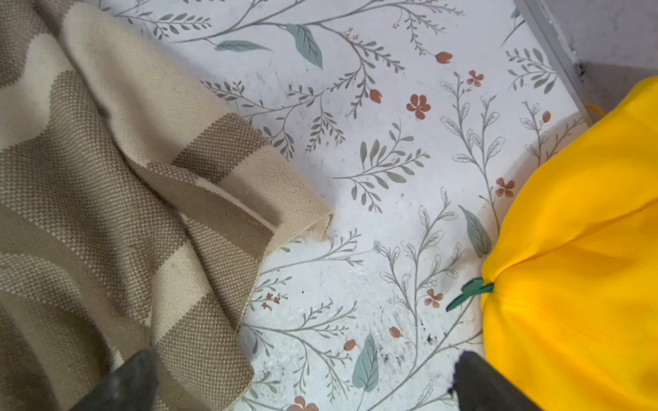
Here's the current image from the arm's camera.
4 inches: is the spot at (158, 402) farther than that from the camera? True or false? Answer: true
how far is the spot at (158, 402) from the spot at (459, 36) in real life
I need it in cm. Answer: Straight line: 31.4 centimetres.
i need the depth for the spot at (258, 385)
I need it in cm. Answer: Looks like 20.1 centimetres.
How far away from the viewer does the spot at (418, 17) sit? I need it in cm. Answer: Somewhere near 23.0 centimetres.
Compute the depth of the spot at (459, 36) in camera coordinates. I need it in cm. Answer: Looks like 23.0 centimetres.
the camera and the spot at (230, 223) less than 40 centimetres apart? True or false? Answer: true
